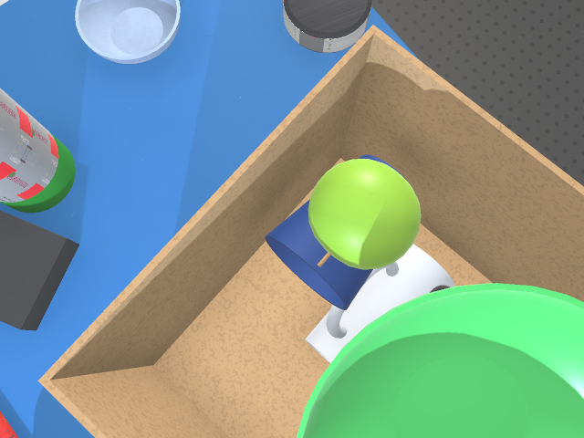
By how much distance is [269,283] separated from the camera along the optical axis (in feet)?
1.657

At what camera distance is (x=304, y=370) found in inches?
19.24

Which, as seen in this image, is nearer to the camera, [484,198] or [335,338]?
[484,198]

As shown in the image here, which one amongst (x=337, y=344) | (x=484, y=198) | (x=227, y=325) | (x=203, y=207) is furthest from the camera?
(x=227, y=325)

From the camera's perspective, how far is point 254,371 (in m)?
0.488

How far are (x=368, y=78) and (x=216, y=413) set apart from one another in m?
0.304

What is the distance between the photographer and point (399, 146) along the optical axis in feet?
1.367

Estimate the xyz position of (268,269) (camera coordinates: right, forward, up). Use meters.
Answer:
(-0.021, 0.508, -0.046)

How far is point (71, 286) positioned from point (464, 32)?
1.435m

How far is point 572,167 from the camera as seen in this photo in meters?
1.526

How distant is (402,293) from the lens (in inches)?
17.26

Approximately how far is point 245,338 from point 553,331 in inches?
10.60

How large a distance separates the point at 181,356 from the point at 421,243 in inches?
9.32

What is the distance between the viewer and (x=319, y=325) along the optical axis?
17.93 inches

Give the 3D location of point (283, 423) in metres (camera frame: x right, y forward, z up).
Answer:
(-0.007, 0.479, -0.174)

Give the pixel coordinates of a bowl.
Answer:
(128, 27)

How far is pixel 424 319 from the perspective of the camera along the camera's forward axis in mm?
302

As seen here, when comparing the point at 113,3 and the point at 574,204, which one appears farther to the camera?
the point at 113,3
